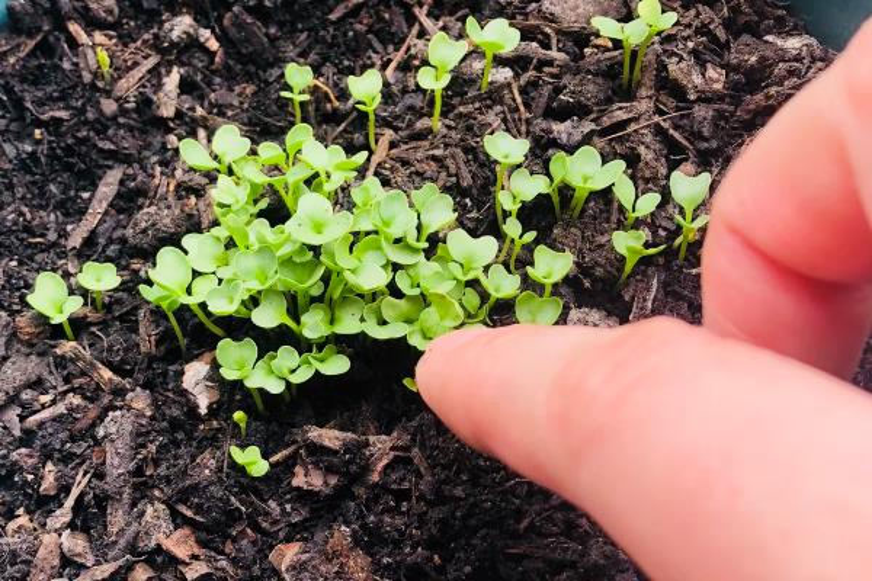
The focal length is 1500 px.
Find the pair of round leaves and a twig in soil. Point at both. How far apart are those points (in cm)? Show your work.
Pair of round leaves: pixel (220, 148), depth ~ 27.4 cm
Twig in soil: pixel (644, 125), depth ~ 28.2 cm
Offset in the image plane ~ 7.9 cm
Depth offset = 28.2 - 27.4 = 0.8 cm
Straight-line distance = sqrt(offset in the image plane**2 + depth offset**2) = sqrt(7.9**2 + 0.8**2) = 7.9 cm
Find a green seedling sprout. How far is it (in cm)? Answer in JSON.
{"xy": [441, 68], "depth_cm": 28.1}
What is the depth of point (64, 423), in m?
0.261
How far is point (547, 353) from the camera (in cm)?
19.8
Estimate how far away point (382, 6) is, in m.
0.312
